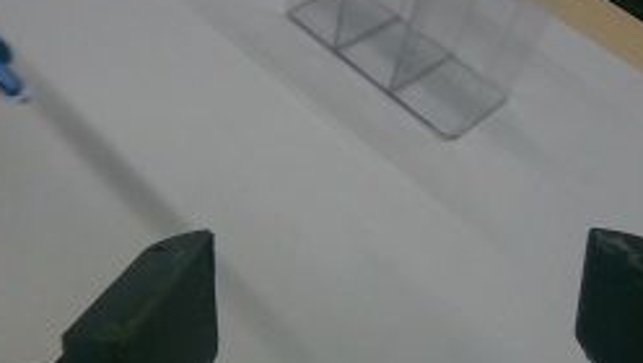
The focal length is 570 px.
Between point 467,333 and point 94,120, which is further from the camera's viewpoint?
point 94,120

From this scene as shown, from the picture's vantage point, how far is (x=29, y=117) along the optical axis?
261mm

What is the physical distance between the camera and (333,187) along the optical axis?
26.0cm

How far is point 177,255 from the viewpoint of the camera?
0.290 ft

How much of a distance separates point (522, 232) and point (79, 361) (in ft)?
0.753

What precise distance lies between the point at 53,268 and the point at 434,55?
0.610 feet

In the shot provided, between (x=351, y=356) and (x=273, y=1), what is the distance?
0.720ft

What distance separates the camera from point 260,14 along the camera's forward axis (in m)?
0.331

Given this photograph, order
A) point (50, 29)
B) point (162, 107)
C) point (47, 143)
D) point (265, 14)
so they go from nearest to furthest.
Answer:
point (47, 143) < point (162, 107) < point (50, 29) < point (265, 14)

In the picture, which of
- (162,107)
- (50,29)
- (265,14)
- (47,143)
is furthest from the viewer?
(265,14)

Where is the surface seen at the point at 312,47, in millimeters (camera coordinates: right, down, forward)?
(-4, -73, 320)

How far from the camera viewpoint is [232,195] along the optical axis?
250 mm

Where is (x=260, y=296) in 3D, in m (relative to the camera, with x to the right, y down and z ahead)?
(-0.024, 0.046, 0.221)

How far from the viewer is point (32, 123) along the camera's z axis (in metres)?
0.260

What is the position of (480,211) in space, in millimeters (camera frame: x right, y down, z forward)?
(76, 14, 264)

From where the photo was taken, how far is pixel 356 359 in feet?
0.687

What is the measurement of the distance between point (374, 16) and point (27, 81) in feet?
0.549

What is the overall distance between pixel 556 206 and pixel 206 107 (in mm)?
178

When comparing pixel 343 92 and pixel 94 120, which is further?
pixel 343 92

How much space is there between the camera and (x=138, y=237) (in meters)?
0.230

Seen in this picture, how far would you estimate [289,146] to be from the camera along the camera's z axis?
0.894ft

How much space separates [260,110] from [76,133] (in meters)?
0.084
